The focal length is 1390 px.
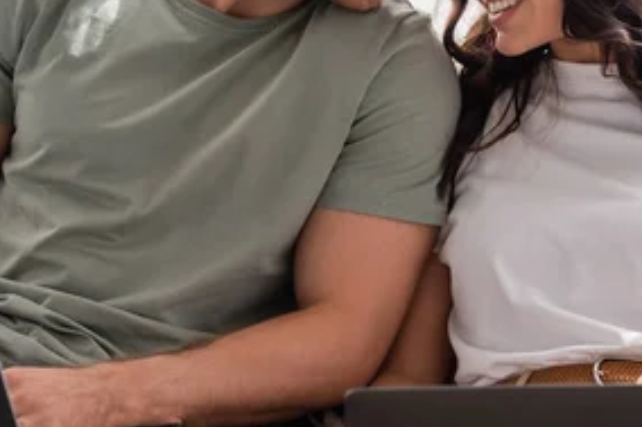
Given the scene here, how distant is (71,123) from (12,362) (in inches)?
10.4

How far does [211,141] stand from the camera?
1.48 metres

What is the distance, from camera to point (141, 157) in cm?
149

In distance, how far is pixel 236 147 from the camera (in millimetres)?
1459

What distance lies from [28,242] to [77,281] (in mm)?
80

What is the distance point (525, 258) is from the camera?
54.0 inches

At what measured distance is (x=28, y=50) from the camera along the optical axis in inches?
61.1

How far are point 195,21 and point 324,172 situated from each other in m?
0.23

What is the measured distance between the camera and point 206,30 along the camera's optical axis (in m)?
1.49

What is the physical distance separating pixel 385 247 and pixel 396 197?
5 centimetres

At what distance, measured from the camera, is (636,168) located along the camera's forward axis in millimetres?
1380

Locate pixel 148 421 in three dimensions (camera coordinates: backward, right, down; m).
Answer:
(-1.36, -0.17, 0.20)

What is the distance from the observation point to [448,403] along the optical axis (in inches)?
35.8

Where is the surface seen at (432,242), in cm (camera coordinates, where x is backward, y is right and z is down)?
(-145, 12, 3)

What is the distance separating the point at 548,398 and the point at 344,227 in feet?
1.78

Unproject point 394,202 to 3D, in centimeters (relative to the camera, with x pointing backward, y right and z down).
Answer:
(-141, 7, -1)

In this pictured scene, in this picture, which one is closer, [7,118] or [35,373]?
[35,373]

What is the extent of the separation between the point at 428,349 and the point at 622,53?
367 millimetres

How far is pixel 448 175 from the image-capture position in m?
1.44
